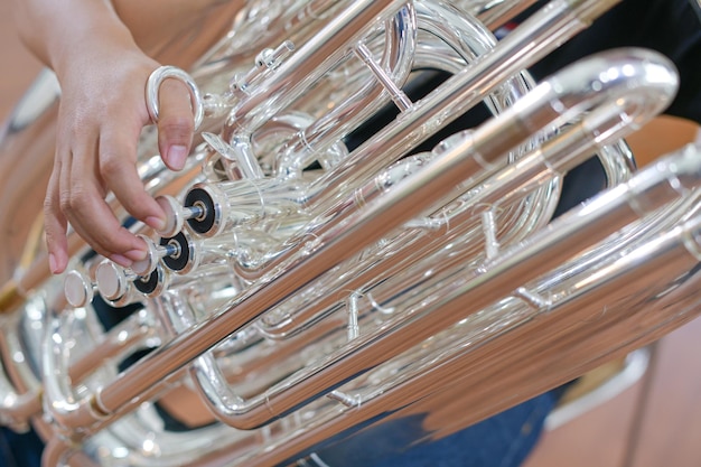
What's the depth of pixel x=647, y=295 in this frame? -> ~72.1 cm
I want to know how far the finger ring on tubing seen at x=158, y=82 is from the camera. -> ~77.8 cm
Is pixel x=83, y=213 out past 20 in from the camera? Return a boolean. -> true
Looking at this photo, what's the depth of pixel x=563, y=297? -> ~73.8 cm
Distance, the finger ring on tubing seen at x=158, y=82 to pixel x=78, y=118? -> ~6.1 cm
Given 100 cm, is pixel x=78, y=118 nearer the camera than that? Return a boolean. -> true
